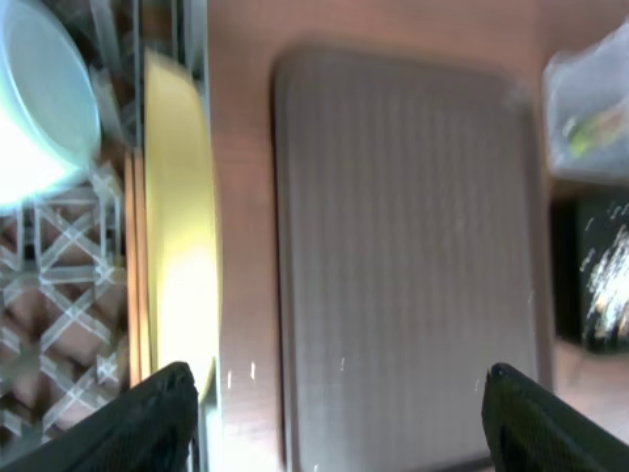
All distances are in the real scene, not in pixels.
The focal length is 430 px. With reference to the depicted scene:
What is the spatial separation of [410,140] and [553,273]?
22.7cm

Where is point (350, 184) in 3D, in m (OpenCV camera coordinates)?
(0.034, -0.048, 0.395)

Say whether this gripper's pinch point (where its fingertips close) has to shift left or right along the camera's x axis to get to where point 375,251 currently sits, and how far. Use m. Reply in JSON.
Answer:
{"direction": "right", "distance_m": 0.054}

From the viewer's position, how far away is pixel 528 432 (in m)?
0.07

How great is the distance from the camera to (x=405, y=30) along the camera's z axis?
0.43 metres

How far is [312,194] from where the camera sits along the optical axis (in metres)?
0.38

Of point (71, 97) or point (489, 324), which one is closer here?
point (71, 97)

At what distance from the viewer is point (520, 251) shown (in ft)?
1.50

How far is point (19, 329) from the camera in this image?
295 mm

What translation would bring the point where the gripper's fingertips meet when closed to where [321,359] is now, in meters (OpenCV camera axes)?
(0.003, 0.075, 0.278)

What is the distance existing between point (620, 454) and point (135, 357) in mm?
315

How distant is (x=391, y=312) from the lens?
0.40 meters

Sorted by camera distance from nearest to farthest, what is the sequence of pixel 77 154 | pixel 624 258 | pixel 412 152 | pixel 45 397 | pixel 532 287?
pixel 77 154, pixel 45 397, pixel 412 152, pixel 532 287, pixel 624 258

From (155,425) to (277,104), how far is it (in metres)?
0.33

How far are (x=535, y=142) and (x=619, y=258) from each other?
18.8 cm

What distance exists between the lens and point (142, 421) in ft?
0.25

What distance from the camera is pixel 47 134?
0.22 m

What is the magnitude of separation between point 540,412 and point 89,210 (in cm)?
31.8

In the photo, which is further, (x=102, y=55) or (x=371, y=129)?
(x=371, y=129)

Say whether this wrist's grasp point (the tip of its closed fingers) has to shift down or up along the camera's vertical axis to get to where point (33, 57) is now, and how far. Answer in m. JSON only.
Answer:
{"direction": "up", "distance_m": 0.126}

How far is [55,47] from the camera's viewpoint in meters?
0.25

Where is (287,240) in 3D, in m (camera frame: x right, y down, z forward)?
(-0.023, 0.004, 0.371)

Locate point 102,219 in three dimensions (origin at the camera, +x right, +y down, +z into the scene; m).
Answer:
(-0.152, -0.012, 0.313)

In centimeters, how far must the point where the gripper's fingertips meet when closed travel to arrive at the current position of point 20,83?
21.2

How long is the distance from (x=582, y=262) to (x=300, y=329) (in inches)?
13.69

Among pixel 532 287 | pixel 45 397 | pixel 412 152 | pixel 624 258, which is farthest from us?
pixel 624 258

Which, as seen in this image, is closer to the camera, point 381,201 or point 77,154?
point 77,154
